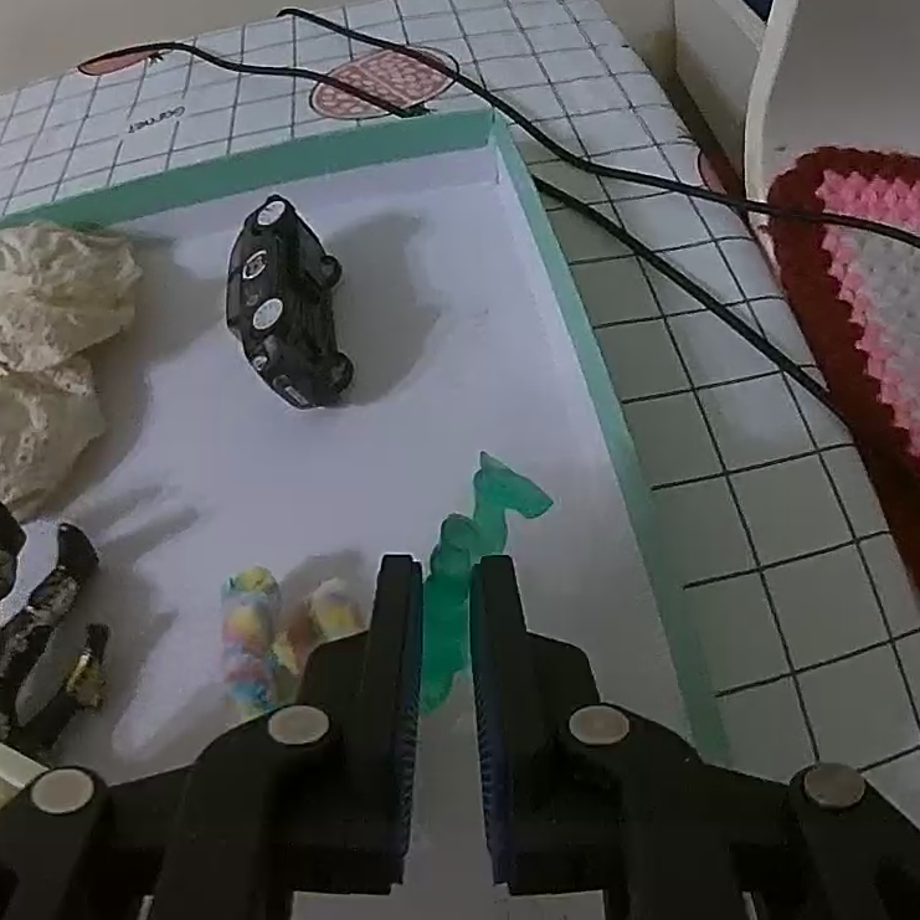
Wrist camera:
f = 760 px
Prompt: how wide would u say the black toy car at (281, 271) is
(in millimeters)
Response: 32

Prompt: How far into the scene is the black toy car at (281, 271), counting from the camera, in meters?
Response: 0.216

